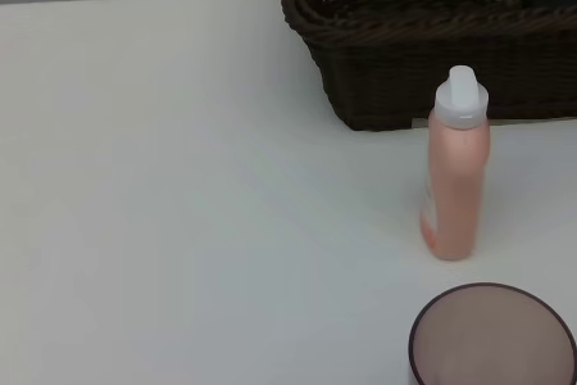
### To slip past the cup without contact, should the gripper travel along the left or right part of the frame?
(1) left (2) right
(1) left

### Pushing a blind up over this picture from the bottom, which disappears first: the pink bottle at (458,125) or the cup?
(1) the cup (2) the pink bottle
(1) the cup

